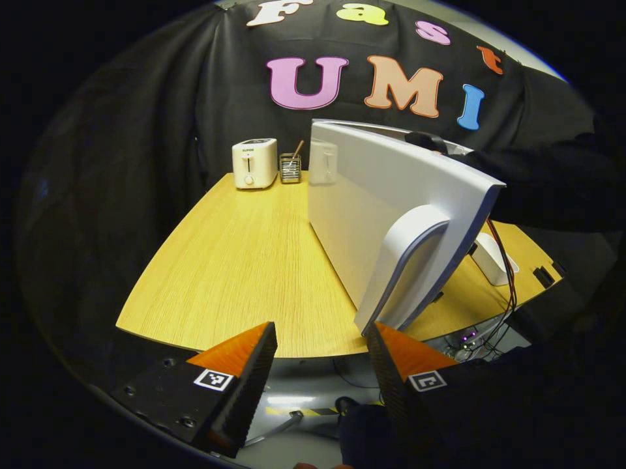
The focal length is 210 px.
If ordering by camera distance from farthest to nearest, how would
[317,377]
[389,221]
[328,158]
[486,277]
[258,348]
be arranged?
[317,377] → [486,277] → [328,158] → [389,221] → [258,348]

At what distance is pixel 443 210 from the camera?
0.115 meters

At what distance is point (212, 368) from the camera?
0.072 metres

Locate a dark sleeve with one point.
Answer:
(533,189)

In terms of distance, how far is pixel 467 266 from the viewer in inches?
14.50

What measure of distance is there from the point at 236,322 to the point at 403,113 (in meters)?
0.958

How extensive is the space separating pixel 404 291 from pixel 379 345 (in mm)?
69

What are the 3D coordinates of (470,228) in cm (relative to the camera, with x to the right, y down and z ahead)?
(9.1, -0.5, 9.6)

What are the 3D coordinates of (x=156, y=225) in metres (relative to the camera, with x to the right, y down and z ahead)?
(-0.589, -0.044, 0.617)

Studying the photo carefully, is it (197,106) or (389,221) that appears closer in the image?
(389,221)

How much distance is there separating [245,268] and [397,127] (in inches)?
32.89

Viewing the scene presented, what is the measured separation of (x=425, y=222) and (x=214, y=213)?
20.91 inches

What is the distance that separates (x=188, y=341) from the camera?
0.213 metres

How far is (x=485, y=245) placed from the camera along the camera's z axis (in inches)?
14.25

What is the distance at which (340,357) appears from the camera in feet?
0.742

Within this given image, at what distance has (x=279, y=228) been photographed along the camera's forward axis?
18.25 inches

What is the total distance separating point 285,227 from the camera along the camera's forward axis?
0.470 meters

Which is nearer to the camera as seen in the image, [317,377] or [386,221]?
[386,221]
